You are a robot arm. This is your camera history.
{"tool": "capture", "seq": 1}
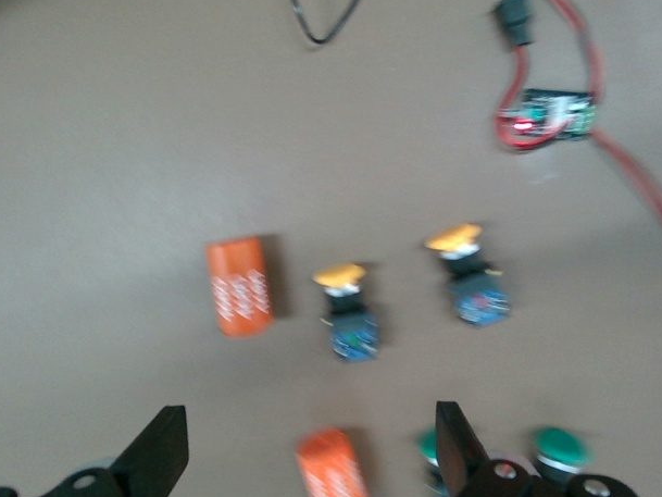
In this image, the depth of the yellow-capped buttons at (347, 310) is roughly 14.0 inches.
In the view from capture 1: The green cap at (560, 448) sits 13.3 inches from the camera.
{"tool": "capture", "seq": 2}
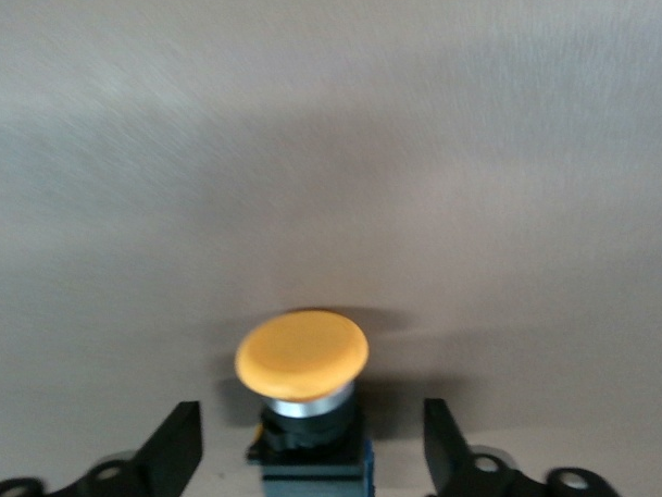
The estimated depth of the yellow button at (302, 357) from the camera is 4.9 inches.
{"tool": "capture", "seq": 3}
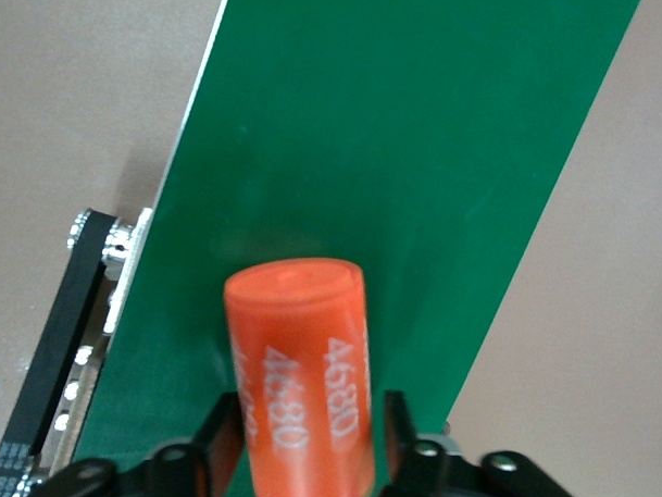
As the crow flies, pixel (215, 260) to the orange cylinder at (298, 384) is 2.2 inches.
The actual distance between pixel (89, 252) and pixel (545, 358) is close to 11.7 inches.
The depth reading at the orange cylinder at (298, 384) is 4.9 inches.
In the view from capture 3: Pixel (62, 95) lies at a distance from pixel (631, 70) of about 12.7 inches.
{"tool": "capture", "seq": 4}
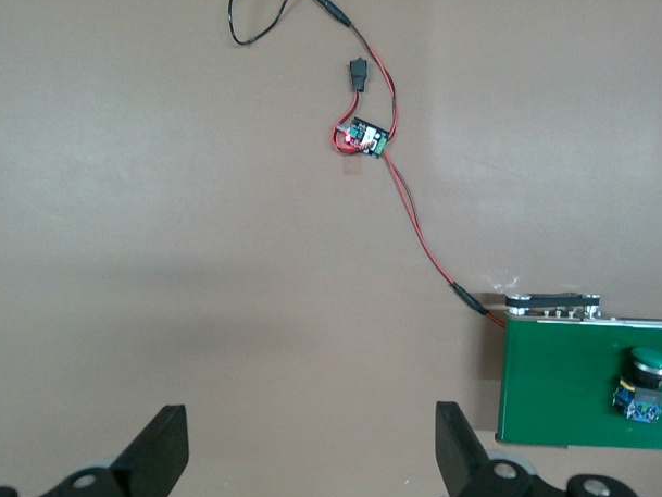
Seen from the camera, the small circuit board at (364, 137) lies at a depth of 20.7 inches.
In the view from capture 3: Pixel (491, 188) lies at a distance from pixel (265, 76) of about 3.9 inches.
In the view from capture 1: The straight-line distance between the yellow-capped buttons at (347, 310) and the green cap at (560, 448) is 8.2 inches.
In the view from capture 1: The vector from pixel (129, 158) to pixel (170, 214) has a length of 2.5 inches.
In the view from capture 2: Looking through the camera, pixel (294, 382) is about 4.7 inches away.
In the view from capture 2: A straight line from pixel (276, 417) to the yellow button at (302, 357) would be 0.8 inches long.
